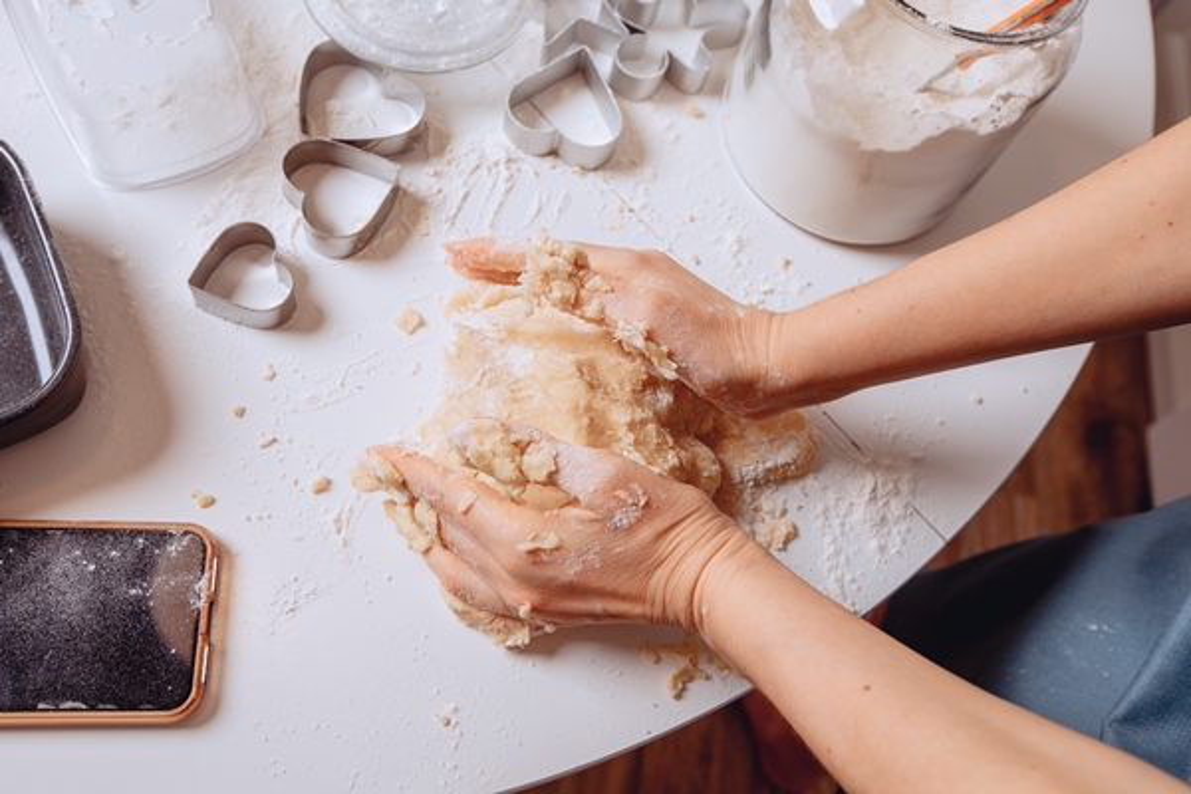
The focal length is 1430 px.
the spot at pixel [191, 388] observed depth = 0.565 m
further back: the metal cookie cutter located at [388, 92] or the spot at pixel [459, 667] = the metal cookie cutter located at [388, 92]
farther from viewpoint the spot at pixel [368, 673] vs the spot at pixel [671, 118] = the spot at pixel [671, 118]
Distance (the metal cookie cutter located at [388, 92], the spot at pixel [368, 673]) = 0.254 m
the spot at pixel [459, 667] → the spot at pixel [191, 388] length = 0.154 m
